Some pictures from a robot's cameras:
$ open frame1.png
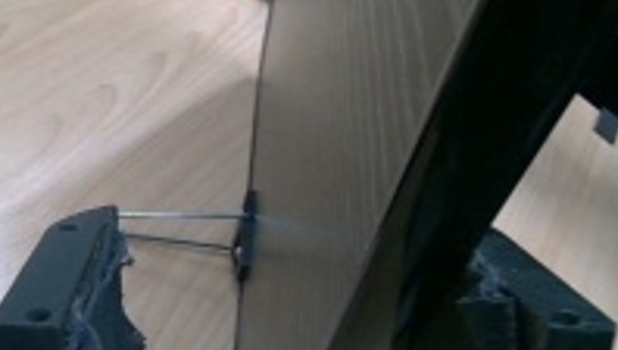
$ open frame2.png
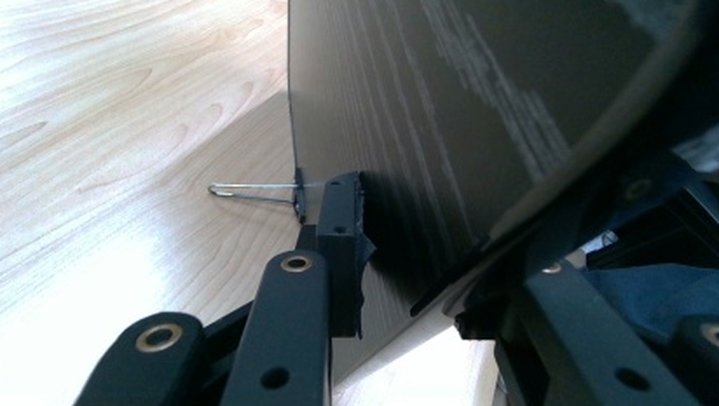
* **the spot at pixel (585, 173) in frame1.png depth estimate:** 56.5 cm.
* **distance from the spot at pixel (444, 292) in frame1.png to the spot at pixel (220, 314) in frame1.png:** 22.6 cm.
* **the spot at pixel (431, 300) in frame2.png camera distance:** 7.5 cm.
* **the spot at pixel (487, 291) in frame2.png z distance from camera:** 7.0 cm.
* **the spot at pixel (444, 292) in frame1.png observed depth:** 9.3 cm.
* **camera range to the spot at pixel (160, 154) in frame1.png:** 35.0 cm.
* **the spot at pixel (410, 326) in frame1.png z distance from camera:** 9.8 cm.
